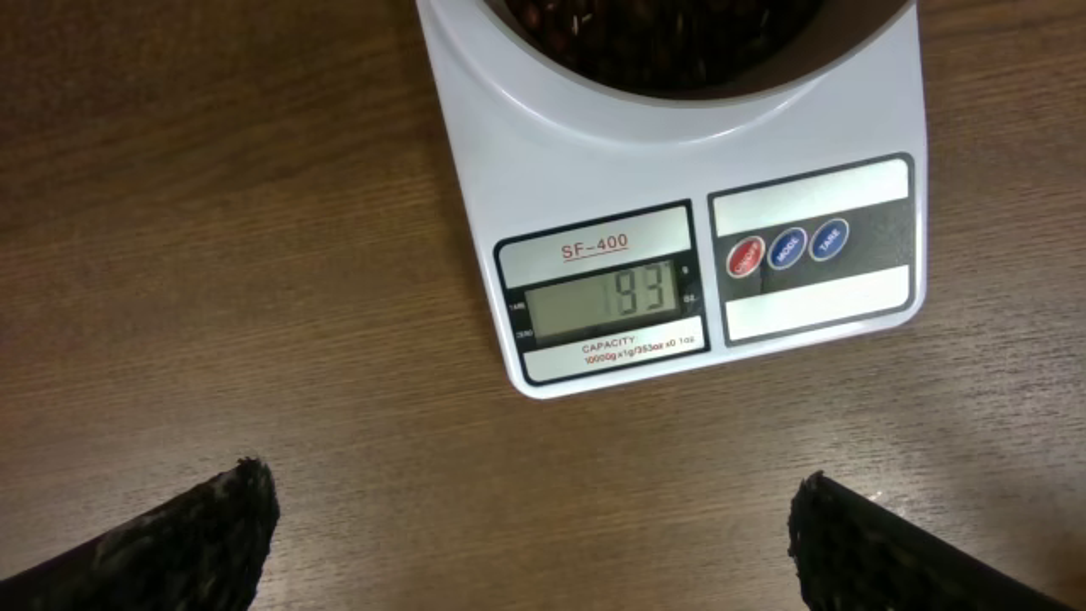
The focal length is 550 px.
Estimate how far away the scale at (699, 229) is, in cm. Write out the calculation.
Actual size ≈ 15.3 cm
Edge pixels: (465, 200), (926, 171)
Size in pixels = √((926 - 465)² + (200 - 171)²) = 462 px
Depth = focal length · actual size / size in pixels = 550 · 15.3 / 462 = 18.2 cm
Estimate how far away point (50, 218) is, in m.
0.212
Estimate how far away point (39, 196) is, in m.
0.210
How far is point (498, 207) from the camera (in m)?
0.184
